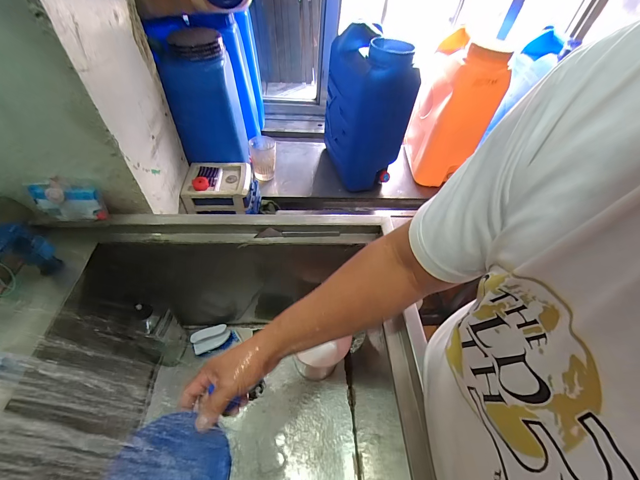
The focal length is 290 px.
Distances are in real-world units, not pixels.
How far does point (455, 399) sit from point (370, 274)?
15.7cm

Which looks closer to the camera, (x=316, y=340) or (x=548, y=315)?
(x=548, y=315)

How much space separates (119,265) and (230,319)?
0.344 m

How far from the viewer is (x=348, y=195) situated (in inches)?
38.37

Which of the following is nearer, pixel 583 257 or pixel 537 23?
pixel 583 257

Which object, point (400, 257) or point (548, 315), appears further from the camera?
point (400, 257)

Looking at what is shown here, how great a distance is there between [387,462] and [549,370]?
0.624m

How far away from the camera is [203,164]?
0.795 m

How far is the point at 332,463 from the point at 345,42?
1068 mm

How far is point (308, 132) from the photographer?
1201 mm

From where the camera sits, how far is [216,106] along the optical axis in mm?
707

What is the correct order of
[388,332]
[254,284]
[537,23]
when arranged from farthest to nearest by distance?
1. [537,23]
2. [254,284]
3. [388,332]

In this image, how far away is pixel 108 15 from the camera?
0.462 metres

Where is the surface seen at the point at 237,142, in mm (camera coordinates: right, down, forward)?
(-230, -272, 807)

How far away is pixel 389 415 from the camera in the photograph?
28.19 inches

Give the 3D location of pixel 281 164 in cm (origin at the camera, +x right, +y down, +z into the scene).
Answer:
(-13.6, -26.9, 103.2)

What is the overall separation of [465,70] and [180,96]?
70.7cm

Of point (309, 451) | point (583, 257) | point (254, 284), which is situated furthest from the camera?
point (254, 284)

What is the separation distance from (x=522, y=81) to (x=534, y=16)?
369 millimetres

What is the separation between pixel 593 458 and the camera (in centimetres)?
17.4

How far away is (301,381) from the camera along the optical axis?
753 mm

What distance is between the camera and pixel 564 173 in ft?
0.600

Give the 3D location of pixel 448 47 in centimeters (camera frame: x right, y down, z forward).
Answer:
(39.4, -58.9, 88.5)
